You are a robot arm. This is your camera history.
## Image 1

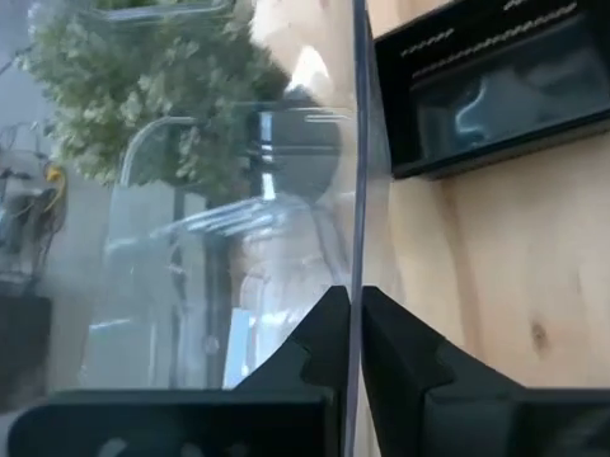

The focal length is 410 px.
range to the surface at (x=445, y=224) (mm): 338
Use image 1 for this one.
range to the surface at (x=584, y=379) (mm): 264
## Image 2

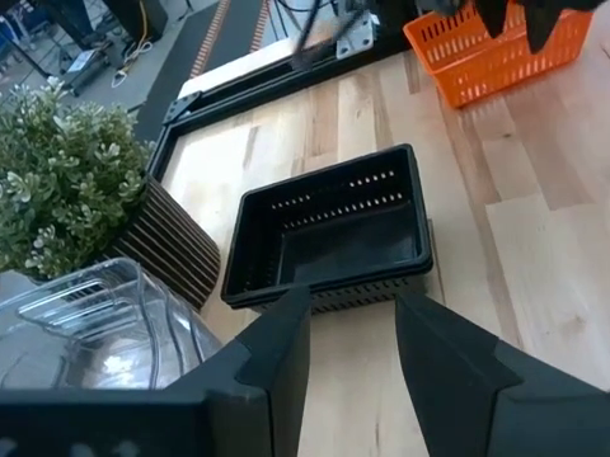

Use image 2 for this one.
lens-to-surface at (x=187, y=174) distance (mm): 586
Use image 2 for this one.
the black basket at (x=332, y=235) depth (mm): 389
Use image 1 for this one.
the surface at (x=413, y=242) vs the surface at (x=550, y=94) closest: surface at (x=550, y=94)
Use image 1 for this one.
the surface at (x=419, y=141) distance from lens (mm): 342
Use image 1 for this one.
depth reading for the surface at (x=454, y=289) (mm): 323
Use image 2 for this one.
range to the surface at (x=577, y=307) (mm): 265
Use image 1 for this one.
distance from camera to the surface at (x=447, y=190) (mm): 340
